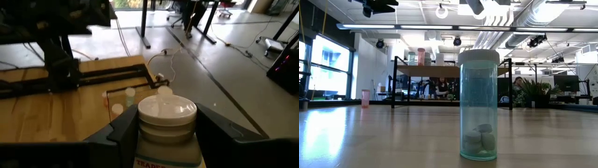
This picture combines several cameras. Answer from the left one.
farther item, the spot at (161,29) vs the spot at (286,62) = spot at (161,29)
the cap located at (166,112) distance from lens (centimeters) = 9
shallower of the spot at (38,128) and the spot at (268,55) = spot at (38,128)
